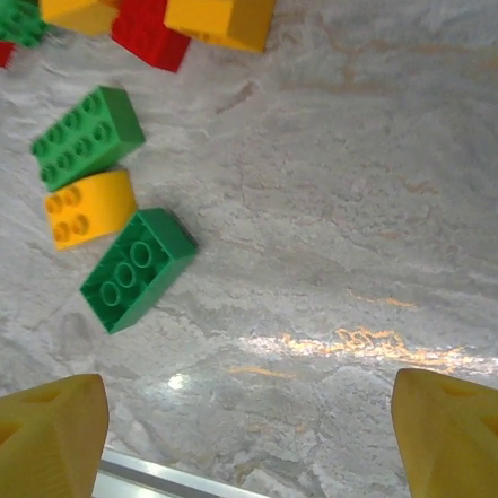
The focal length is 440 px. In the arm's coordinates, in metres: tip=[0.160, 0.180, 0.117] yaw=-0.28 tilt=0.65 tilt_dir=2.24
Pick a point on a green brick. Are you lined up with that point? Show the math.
Green brick: pixel (139, 269)
Going straight down, the gripper lands at: (380, 292)
Offset right in the image ≈ -0.114 m
Offset up in the image ≈ 0.006 m
Image right, in the arm's axes = (cos(yaw), sin(yaw)) = (cos(-0.28), sin(-0.28)) = (0.961, -0.276)
Image up, in the arm's axes = (-sin(yaw), cos(yaw)) = (0.276, 0.961)
Move = offset right × image right + offset up × image up = -0.114 × (0.961, -0.276) + 0.006 × (0.276, 0.961) = (-0.108, 0.037) m
Target = tip + move = (0.160, 0.180) + (-0.108, 0.037) = (0.052, 0.217) m
Distance to move = √((-0.108)² + 0.037²) = 0.114 m
Lined up (within 0.02 m)? 0.114 ≥ 0.02, so no
